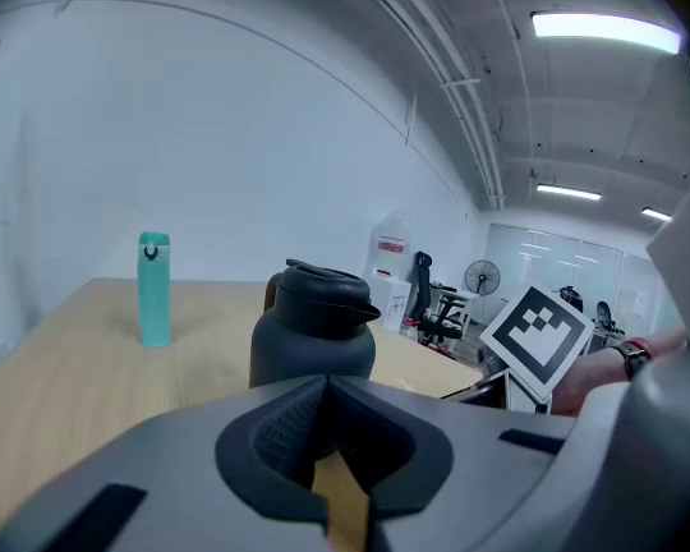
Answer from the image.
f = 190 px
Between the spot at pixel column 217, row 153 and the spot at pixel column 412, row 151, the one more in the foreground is the spot at pixel column 217, row 153.
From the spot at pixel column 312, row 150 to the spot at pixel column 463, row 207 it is 10.4 ft.
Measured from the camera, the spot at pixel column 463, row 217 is 10.7 ft away.
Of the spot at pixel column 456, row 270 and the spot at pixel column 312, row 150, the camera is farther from the spot at pixel column 456, row 270.
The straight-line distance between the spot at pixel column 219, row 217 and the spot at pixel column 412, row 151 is 6.3 ft.
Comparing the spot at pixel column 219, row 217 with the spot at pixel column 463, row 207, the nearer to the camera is the spot at pixel column 219, row 217.
